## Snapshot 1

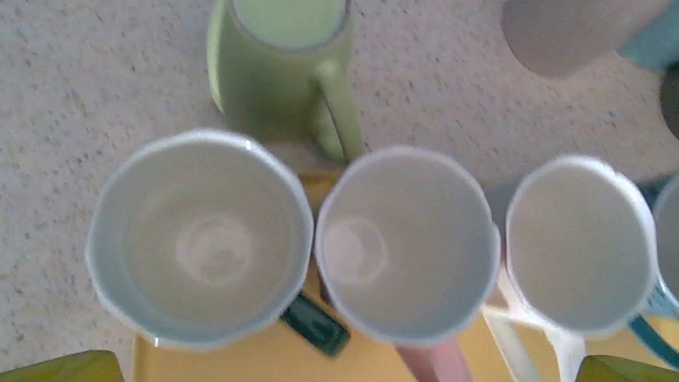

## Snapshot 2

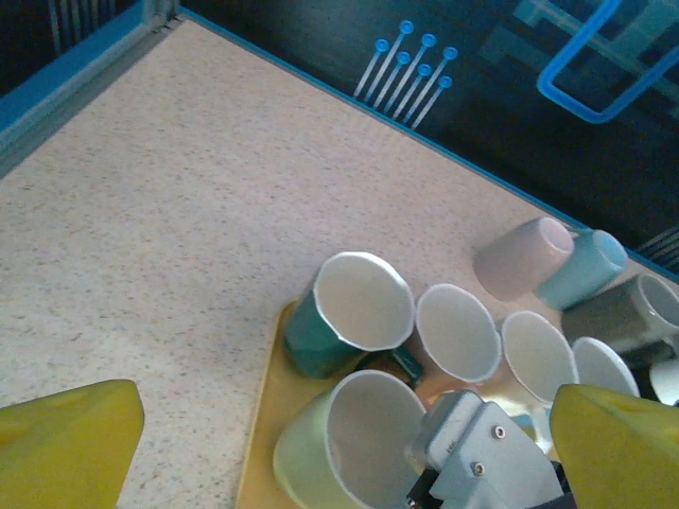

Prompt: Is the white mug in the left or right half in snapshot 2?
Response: Right

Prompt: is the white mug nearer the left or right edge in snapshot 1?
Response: Right

